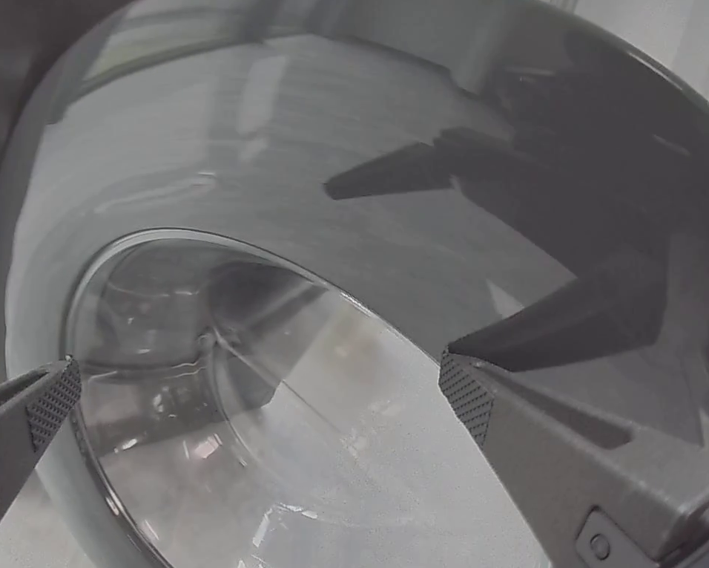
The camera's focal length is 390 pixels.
(1) How far apart, point to point, are pixel [199, 424] and pixel [55, 16]? (in inches) Use a full sentence.
Solution: In the real scene, pixel [199, 424] and pixel [55, 16] are separated by 27.2 inches, point to point.
(2) Looking at this photo, would you say pixel [102, 445] is nearer to the camera than pixel [55, 16]? Write 1 for yes and 0 for no.
Solution: 0
(3) closest to cam between pixel [6, 162] and pixel [199, 424]? Use a full sentence.
Solution: In the depth comparison of pixel [6, 162] and pixel [199, 424], the closer one is pixel [6, 162].
(4) Estimate the camera's range to pixel [239, 442]. (in inches) Use a full sentence.
Solution: In this image, the depth of pixel [239, 442] is roughly 28.6 inches.
(5) how far apart pixel [102, 445] and pixel [155, 477]
(in inches) Use a full sentence.
Solution: The segment joining pixel [102, 445] and pixel [155, 477] has a length of 4.3 inches.
(6) closer to camera: pixel [155, 477] or pixel [7, 79]? Use a full sentence.
Solution: Between pixel [155, 477] and pixel [7, 79], the one closer to the camera is pixel [7, 79].
